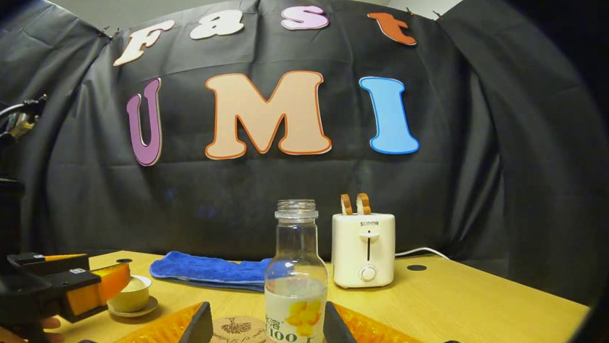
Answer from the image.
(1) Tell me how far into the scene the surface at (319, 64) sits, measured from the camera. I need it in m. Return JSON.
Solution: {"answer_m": 0.633}
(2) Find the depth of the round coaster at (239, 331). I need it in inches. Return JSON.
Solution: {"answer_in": 7.9}
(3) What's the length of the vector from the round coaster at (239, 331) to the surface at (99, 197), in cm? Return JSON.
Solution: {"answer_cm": 73.1}
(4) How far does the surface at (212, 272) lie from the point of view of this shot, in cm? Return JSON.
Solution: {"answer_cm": 38.2}
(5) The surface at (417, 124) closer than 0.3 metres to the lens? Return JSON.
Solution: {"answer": false}
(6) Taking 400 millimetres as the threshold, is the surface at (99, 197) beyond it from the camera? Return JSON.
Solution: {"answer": true}
